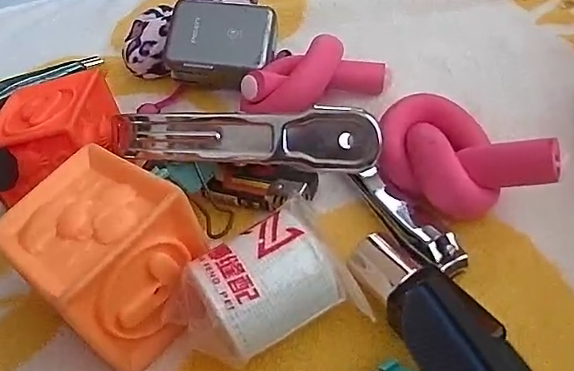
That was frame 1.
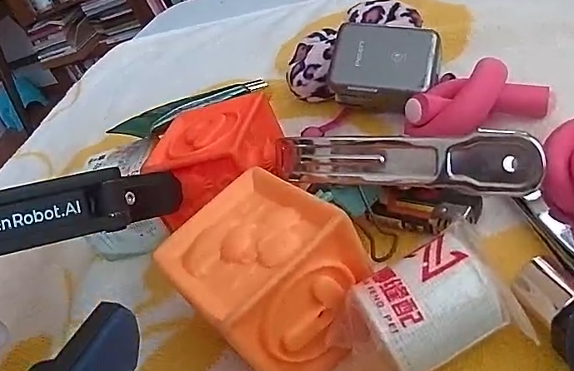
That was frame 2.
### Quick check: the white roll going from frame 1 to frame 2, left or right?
right

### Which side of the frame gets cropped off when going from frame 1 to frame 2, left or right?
right

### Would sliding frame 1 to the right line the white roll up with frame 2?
yes

